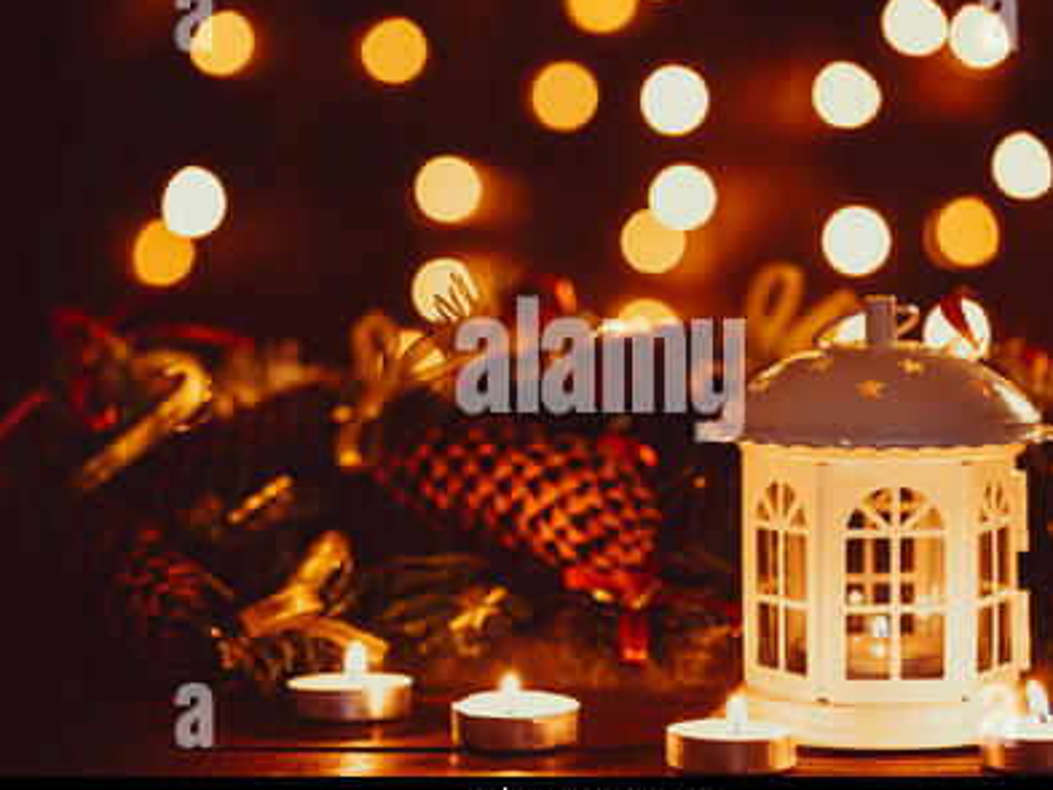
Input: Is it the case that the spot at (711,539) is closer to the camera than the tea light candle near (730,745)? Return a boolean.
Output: false
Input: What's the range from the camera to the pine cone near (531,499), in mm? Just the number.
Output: 924
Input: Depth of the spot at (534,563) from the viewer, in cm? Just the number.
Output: 94.3
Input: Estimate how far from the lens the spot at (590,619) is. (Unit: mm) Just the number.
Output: 948
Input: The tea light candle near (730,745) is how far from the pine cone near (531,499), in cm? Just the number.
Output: 13.3
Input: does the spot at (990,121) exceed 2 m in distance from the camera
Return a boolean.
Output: false
